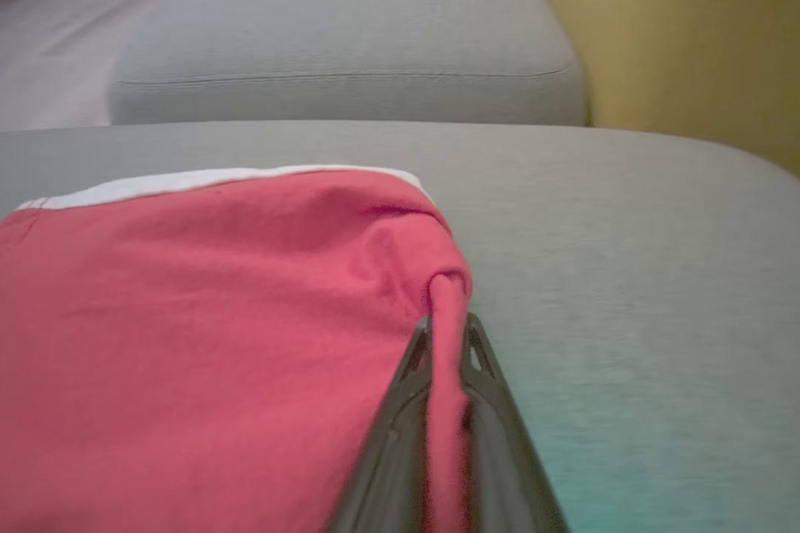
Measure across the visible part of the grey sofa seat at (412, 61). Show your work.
Physical size ≈ 53.7 cm
Edge pixels: (121, 61), (577, 62)
Size in the image = √((577 - 121)² + (62 - 61)²) = 456 px
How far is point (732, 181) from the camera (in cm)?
24.9
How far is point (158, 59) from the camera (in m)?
0.390
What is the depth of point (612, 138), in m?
0.273
